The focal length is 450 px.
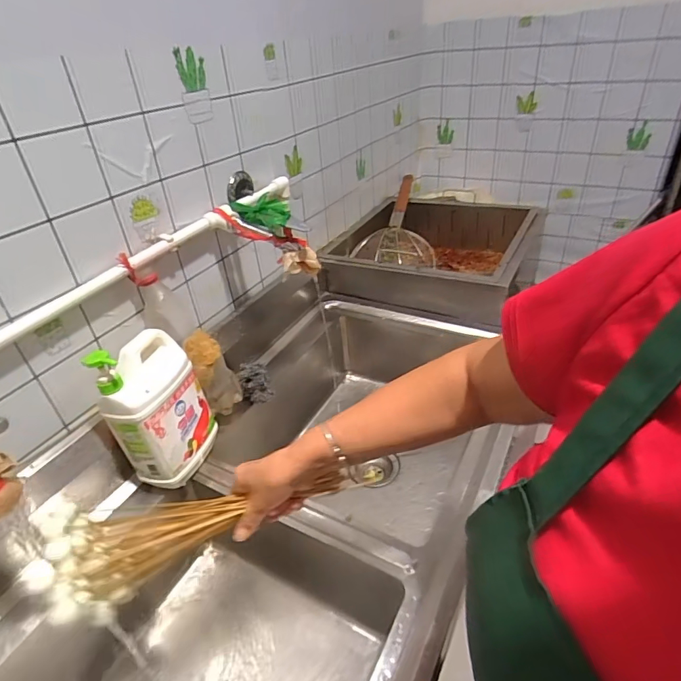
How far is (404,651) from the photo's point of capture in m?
0.535

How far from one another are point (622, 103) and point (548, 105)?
0.682ft

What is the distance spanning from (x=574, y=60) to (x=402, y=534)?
4.691 feet

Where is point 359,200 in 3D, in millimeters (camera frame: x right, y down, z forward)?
(60, -436, 1415)

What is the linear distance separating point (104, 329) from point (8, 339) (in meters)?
0.149

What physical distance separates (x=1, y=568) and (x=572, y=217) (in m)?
1.772

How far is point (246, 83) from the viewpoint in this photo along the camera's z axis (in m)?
0.945

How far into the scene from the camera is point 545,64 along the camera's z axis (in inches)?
54.91

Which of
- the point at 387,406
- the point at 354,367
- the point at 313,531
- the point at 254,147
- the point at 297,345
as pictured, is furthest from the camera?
the point at 354,367

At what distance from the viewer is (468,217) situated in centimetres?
144.2

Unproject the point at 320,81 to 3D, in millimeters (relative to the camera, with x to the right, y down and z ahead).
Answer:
(-48, -609, 1067)

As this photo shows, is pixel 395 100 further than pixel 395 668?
Yes

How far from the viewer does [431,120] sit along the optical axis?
165.8 centimetres

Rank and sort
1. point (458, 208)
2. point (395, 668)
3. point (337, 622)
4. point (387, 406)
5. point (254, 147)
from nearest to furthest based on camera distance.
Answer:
point (387, 406) < point (395, 668) < point (337, 622) < point (254, 147) < point (458, 208)

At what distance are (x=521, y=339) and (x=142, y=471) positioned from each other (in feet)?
2.049

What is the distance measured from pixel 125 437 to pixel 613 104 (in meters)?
1.596

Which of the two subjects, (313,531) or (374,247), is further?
(374,247)

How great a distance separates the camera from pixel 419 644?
21.27 inches

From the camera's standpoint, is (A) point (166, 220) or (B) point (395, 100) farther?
(B) point (395, 100)

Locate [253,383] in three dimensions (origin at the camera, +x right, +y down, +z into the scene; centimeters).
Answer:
(-17.2, 8.5, 90.1)

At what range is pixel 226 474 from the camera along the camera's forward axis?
763mm

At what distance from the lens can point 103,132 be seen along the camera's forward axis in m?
0.641

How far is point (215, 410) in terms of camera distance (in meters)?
0.821
